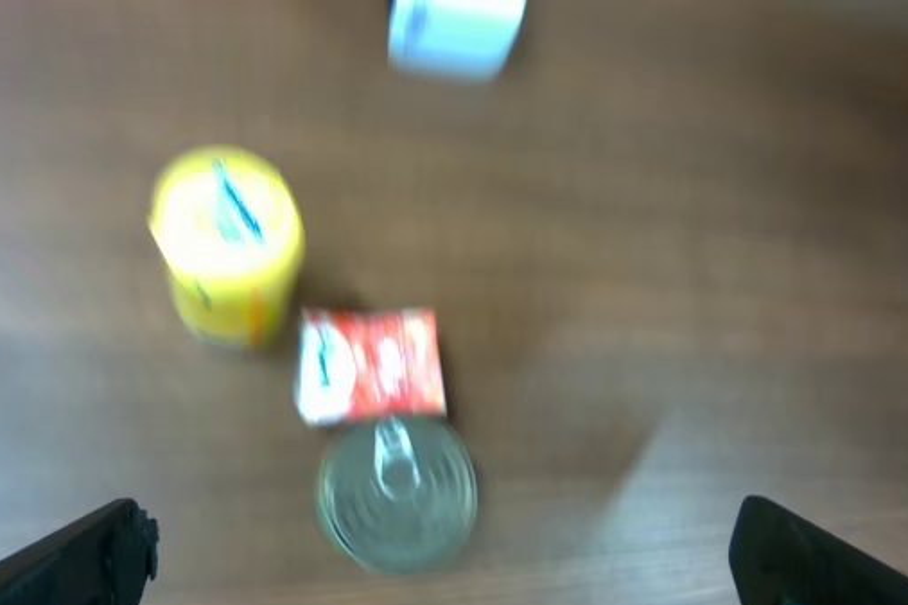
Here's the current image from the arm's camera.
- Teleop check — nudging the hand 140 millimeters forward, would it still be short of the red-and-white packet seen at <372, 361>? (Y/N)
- Y
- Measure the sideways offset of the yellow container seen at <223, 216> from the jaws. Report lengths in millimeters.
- 84 millimeters to the left
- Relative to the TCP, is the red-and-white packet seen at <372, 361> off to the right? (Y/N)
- N
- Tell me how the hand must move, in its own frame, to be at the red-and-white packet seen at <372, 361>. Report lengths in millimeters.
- 34 millimeters to the left, 72 millimeters down, 182 millimeters forward
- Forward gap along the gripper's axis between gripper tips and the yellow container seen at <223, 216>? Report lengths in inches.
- 6 inches
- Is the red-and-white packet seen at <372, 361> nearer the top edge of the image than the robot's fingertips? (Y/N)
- Y
